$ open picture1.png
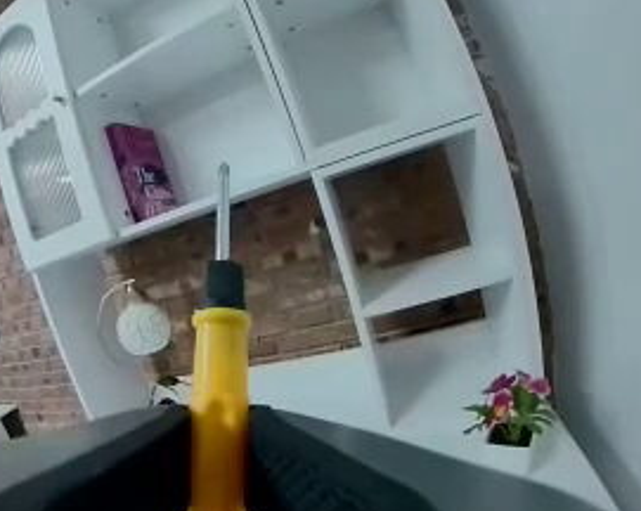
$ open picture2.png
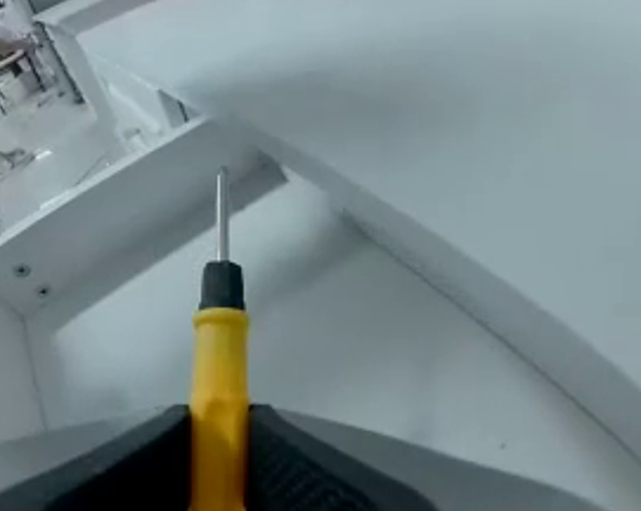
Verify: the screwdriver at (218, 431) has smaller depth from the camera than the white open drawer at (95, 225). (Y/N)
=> Y
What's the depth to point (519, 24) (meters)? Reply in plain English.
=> About 0.250 metres.
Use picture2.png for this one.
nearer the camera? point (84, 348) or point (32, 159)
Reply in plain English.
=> Point (84, 348) is nearer the lens.
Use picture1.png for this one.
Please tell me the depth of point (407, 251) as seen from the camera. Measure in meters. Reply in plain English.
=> 0.919 metres from the camera.
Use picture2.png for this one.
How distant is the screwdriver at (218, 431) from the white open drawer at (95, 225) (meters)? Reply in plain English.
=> Looks like 0.243 metres.
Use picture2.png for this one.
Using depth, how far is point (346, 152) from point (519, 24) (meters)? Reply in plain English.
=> Just about 0.222 metres.
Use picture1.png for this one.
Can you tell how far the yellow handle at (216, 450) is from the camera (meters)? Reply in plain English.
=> Roughly 0.101 metres from the viewpoint.
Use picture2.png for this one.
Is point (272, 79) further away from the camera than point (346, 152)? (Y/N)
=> Y
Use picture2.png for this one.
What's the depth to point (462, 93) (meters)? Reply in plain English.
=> Looks like 0.188 metres.
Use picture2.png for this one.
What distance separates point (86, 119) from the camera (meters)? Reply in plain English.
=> About 1.937 metres.
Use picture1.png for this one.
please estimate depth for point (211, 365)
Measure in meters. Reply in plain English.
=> Looks like 0.109 metres.
